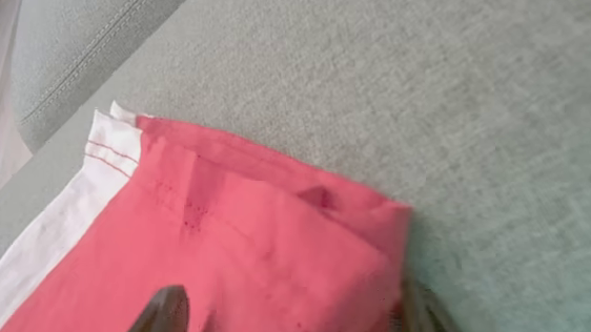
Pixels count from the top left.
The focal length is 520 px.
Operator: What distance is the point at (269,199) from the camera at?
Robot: The depth is 115 mm.
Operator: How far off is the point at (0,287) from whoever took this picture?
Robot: Looks like 175 mm.
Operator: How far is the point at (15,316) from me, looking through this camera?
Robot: Estimated at 164 mm.
